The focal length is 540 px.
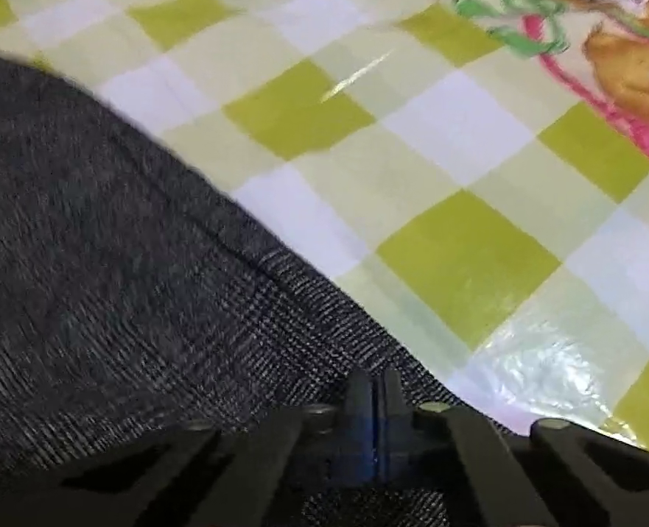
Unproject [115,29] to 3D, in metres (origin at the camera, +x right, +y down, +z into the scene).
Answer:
(-0.125, -0.135, 0.286)

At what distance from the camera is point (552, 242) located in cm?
22.0

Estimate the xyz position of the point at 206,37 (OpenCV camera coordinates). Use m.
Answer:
(-0.067, -0.125, 0.283)

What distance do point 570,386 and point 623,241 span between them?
8.2 cm

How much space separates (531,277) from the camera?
21.0 cm

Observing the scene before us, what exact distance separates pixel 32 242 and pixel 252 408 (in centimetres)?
10.2

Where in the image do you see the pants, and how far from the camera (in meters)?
(8, 259), 0.175 meters

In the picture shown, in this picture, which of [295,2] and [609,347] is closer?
[609,347]

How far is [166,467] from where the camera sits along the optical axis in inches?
2.89

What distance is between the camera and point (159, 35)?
28.3cm

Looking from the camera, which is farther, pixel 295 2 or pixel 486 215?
pixel 295 2

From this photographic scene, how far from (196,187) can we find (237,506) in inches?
6.63

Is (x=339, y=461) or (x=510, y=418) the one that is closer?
(x=339, y=461)

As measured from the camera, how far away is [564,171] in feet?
0.801

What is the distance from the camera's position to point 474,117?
0.260m

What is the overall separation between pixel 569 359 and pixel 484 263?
0.168 ft

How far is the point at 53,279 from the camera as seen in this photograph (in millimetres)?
176

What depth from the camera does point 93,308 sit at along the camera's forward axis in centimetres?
17.3
